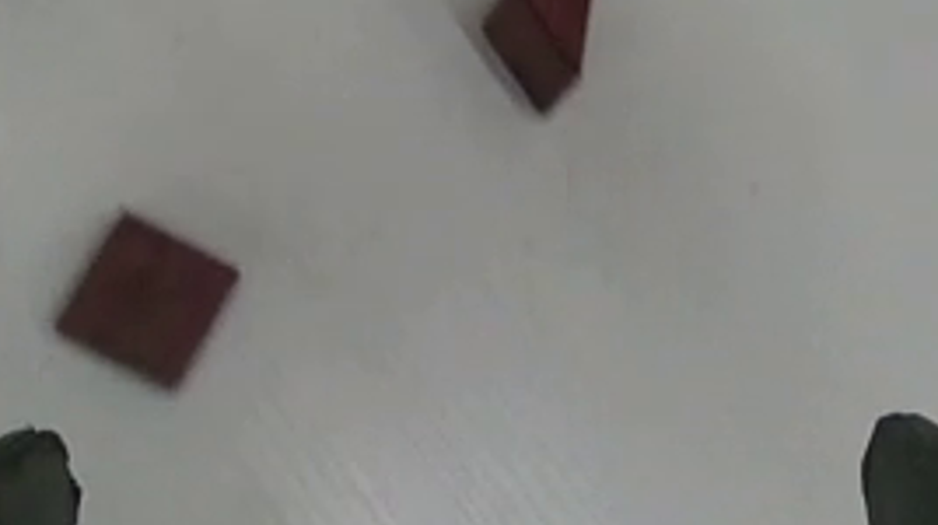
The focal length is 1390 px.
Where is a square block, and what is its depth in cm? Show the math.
Location: (148, 299)
Endpoints: (114, 361), (180, 238)
Size in pixels = √((180 - 114)² + (361 - 238)²) = 140 px
Actual size ≈ 3.0 cm
Distance = focal length × actual size / size in pixels = 1390 × 3.0 / 140 = 29.8 cm
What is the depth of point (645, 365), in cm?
33.8
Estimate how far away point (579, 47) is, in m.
0.320
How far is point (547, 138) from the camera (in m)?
0.345
